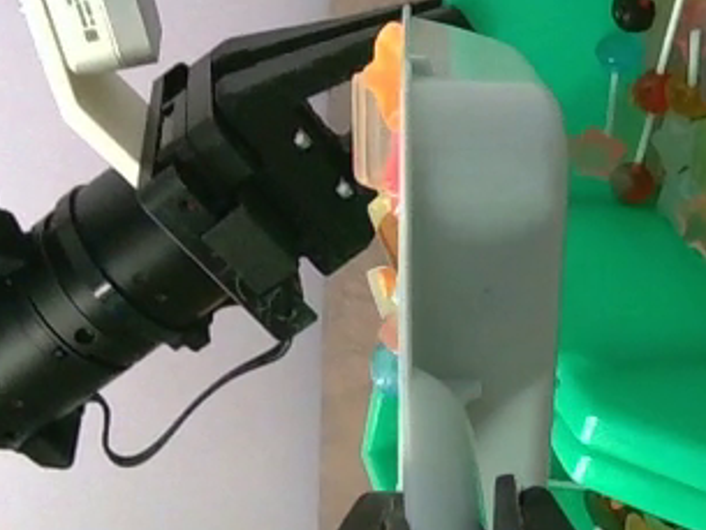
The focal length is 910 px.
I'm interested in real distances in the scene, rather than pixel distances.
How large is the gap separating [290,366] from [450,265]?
2.332 feet

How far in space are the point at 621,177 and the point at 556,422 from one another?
0.114m

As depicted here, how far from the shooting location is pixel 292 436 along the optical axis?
2.697 ft

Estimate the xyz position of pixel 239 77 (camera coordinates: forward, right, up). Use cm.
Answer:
(26.7, -3.3, 5.5)

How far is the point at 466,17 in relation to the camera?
27.4 centimetres

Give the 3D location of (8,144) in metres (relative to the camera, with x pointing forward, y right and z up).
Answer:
(0.758, -0.280, 0.099)

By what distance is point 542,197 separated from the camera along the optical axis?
119mm

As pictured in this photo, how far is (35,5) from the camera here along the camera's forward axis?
240 mm

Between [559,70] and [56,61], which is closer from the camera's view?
[56,61]

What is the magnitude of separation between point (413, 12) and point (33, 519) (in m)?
0.635

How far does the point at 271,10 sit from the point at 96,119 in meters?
0.580

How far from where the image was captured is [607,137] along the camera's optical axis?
0.974 feet

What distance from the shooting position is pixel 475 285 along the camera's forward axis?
0.118 meters

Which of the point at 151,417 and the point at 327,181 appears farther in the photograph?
the point at 151,417

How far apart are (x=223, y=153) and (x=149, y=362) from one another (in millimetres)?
565

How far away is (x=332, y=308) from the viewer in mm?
744

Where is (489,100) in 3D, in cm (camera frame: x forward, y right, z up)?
(12.0, 1.9, 2.2)

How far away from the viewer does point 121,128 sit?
10.45 inches

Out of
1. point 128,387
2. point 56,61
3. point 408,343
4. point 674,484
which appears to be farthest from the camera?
point 128,387

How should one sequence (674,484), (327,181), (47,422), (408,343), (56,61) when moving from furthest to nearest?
1. (47,422)
2. (327,181)
3. (56,61)
4. (674,484)
5. (408,343)

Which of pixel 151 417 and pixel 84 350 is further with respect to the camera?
pixel 151 417

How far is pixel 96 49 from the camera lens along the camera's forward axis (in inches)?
9.67

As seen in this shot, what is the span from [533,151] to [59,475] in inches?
28.82
